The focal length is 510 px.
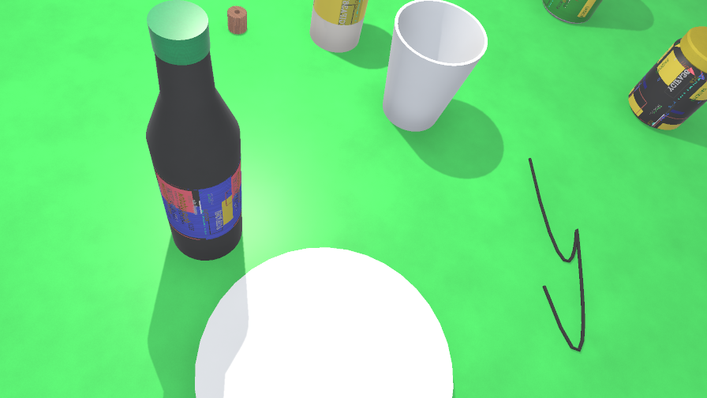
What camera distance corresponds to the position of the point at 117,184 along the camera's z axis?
1.522 ft

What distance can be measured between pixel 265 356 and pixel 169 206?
13.9 centimetres

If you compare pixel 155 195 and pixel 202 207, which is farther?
pixel 155 195

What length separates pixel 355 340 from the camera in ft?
1.389

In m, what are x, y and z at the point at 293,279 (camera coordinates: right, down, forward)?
(-0.050, 0.068, 0.434)

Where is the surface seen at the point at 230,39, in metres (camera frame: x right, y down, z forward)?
(-0.140, -0.180, 0.582)

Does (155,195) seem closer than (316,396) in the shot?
No

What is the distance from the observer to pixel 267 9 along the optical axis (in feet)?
2.030

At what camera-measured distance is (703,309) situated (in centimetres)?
50.3

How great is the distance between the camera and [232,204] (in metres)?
0.388

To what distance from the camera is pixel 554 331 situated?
0.464 metres

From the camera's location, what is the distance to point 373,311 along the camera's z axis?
1.435 ft

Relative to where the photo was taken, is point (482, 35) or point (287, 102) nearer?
point (482, 35)

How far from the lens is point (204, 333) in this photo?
39.4 centimetres

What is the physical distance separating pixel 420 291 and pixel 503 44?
37.1cm

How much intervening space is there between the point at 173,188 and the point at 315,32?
12.44 inches

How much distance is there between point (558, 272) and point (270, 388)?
291 millimetres
